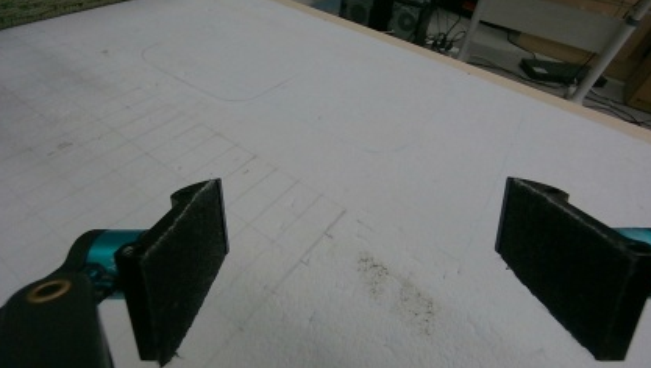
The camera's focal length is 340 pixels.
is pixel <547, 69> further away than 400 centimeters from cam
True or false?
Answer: False
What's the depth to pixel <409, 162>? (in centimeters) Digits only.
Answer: 26.1
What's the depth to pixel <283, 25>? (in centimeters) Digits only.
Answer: 42.6
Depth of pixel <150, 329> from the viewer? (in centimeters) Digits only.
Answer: 6.3
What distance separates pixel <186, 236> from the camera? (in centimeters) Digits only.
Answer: 7.6
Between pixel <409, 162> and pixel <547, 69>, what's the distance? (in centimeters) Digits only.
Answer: 212.4
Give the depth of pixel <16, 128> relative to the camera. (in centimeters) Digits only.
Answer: 24.1
